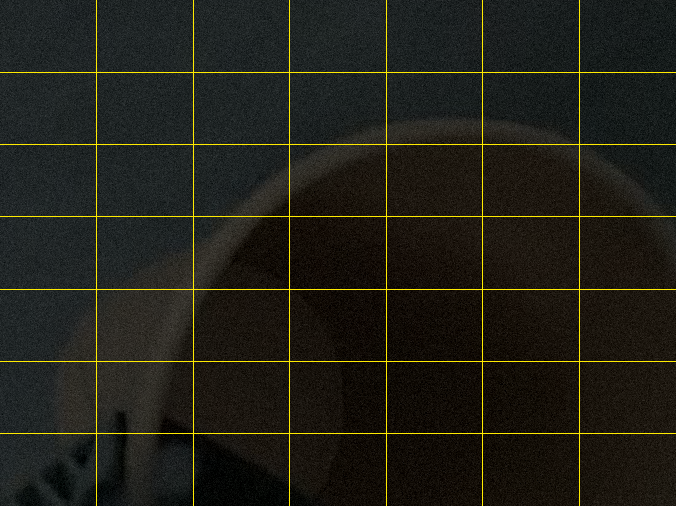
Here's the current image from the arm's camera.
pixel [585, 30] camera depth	281 millimetres
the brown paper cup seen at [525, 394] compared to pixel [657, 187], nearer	the brown paper cup seen at [525, 394]
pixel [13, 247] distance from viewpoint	265 millimetres
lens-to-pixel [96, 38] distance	266 millimetres
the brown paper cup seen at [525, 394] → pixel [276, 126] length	113 millimetres
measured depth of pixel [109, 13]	266 millimetres
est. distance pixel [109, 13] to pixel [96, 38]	6 millimetres
